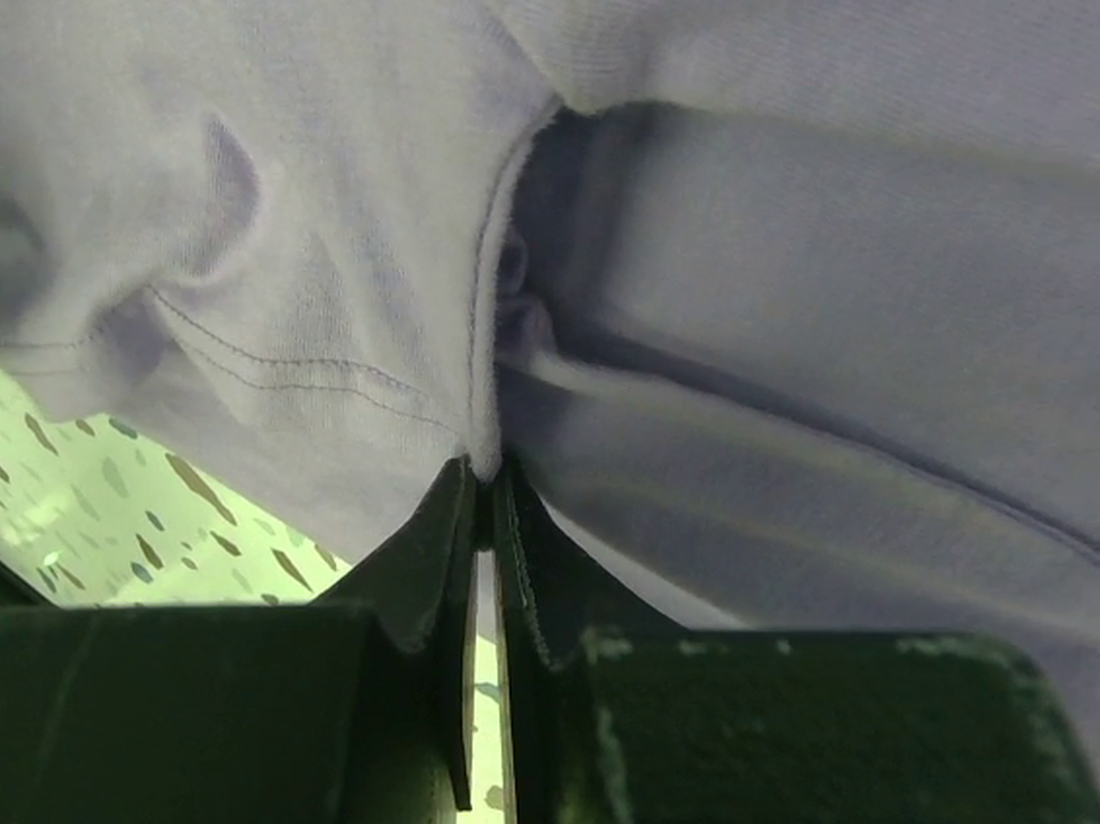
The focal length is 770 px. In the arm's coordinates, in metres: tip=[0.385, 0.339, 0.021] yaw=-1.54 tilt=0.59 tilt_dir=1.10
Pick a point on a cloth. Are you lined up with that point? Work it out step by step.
Cloth: at (234, 131)
Where the gripper would land: (493, 461)
Gap right in the picture ~ -0.052 m
Gap up in the picture ~ 0.058 m
Picture right, in the arm's axes = (cos(yaw), sin(yaw)) = (cos(-1.54), sin(-1.54)) = (0.031, -1.000)
Picture up, in the arm's axes = (-sin(yaw), cos(yaw)) = (1.000, 0.031)
Move = gap right * picture right + gap up * picture up = -0.052 * (0.031, -1.000) + 0.058 * (1.000, 0.031) = (0.056, 0.054) m
Target = tip + move = (0.385, 0.339) + (0.056, 0.054) = (0.441, 0.393) m
Distance to move = sqrt(0.056**2 + 0.054**2) = 0.078 m
Lined up (within 0.02 m)? 0.078 >= 0.02, so no
